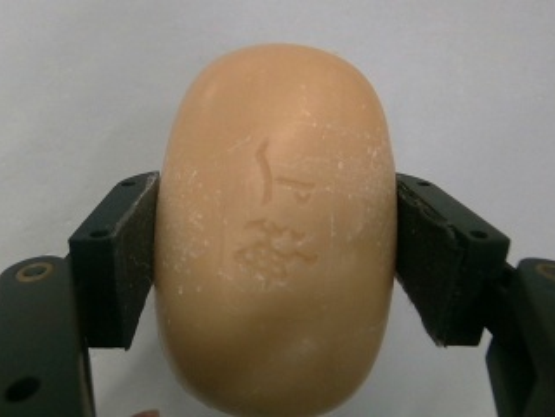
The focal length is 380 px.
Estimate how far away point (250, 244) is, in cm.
7.9
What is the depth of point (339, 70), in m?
0.096
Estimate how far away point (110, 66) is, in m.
0.145
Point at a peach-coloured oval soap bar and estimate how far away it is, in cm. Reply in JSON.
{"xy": [276, 212], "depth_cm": 7.9}
